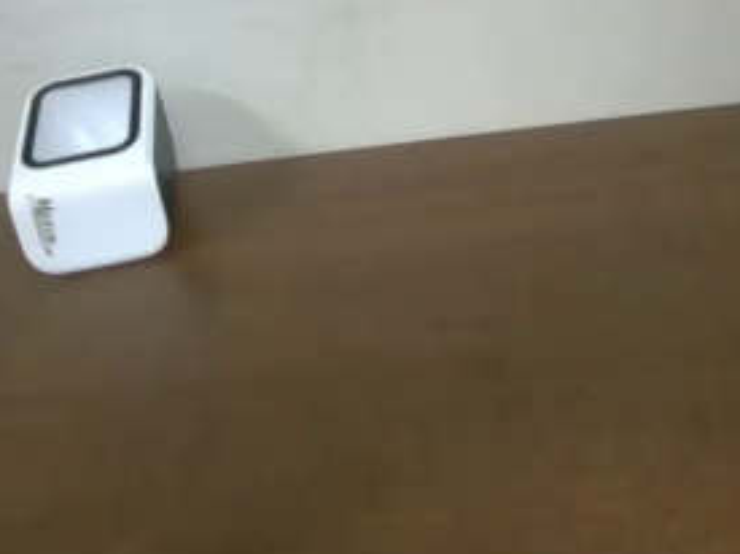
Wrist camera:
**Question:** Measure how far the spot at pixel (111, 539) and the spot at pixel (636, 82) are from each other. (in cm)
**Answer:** 44.7

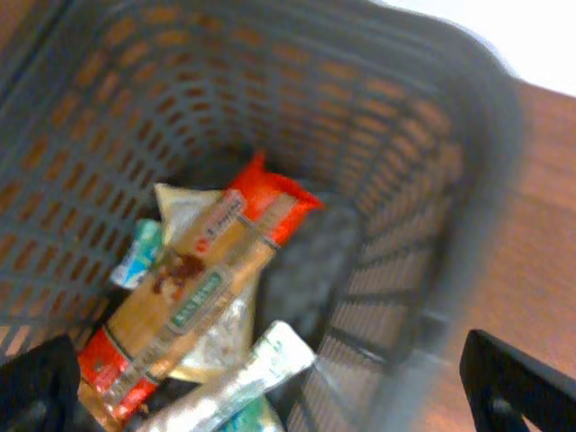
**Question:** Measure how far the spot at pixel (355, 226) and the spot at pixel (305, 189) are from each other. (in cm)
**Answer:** 7.2

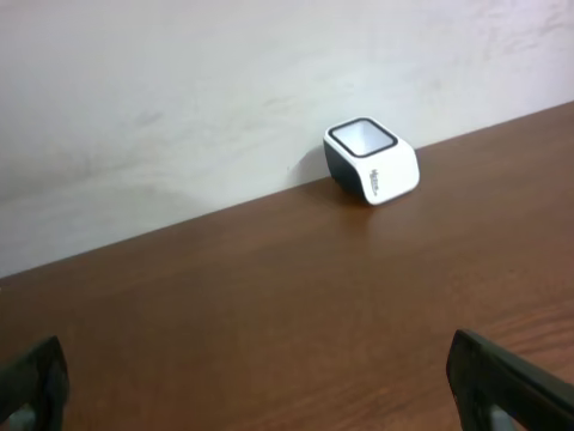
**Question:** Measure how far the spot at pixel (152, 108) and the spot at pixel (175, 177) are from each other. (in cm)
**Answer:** 11.2

